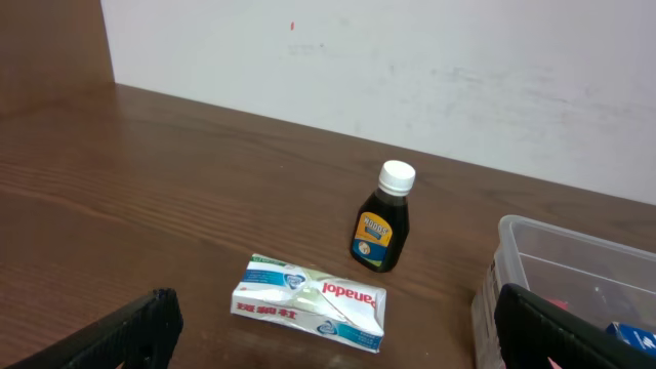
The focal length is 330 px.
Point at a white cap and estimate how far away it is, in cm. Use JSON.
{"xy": [395, 179], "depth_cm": 29.0}
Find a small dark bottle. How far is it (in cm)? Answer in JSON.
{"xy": [381, 231], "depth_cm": 31.5}
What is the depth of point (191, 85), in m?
0.64
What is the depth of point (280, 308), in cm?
25.9
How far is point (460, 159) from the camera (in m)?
0.60
